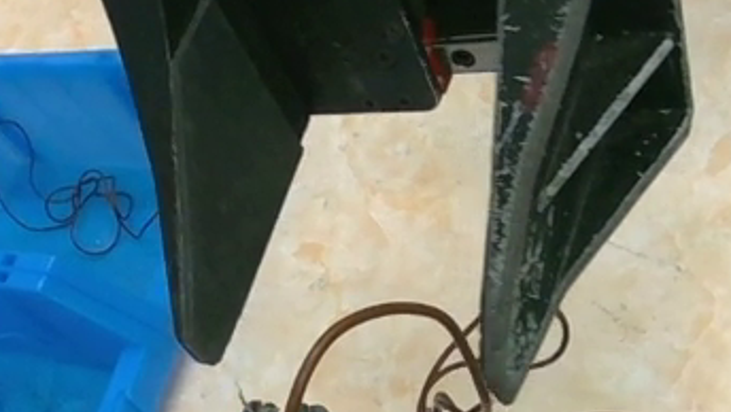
what depth is the spot at column 60, row 105 at
A) 132.6 centimeters
B) 60.7 centimeters
B
how far away is the spot at column 394, row 287 from the camera in this shot
A) 99.2 centimeters
B) 53.4 centimeters
C) 28.7 centimeters
D) 15.5 centimeters
B
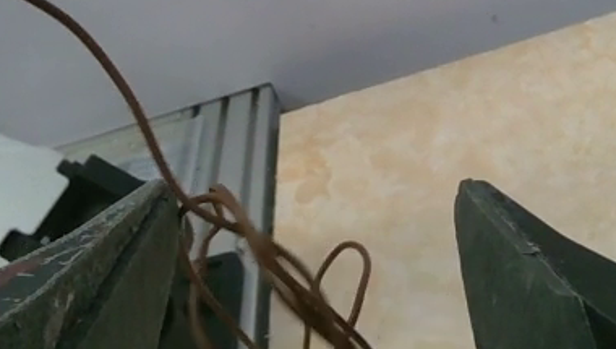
what depth is the spot at column 23, row 327 at
A) 7.8 centimeters
B) 5.0 centimeters
C) 3.3 centimeters
D) 2.1 centimeters
A
how far away is the spot at column 193, row 292 from the camera in this shot
A) 96.9 centimeters
B) 31.9 centimeters
C) 66.9 centimeters
D) 46.2 centimeters
D
